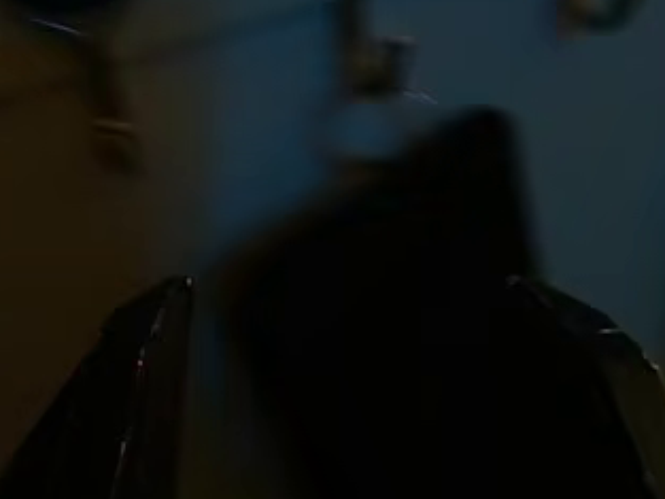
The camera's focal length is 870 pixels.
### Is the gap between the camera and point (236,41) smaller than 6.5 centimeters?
no

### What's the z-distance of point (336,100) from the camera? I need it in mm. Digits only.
134

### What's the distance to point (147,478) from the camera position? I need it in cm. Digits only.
8.2

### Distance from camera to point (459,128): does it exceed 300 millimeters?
no

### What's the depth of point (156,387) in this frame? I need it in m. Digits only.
0.091

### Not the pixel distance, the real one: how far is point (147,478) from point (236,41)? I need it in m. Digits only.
0.065

